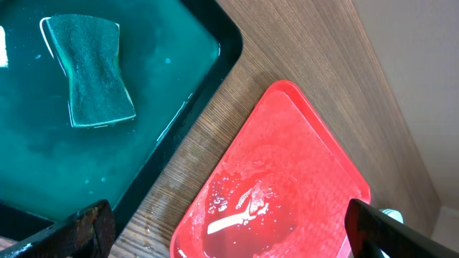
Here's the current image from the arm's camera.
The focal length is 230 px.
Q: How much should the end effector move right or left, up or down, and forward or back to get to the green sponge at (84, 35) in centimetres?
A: Left 11.7 centimeters, up 5.9 centimeters and forward 13.0 centimeters
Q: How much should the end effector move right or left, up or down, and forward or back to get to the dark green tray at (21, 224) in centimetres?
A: Left 16.9 centimeters, down 8.0 centimeters and forward 6.3 centimeters
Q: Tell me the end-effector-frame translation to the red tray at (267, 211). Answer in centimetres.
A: Right 5.8 centimeters, down 20.1 centimeters and forward 19.9 centimeters
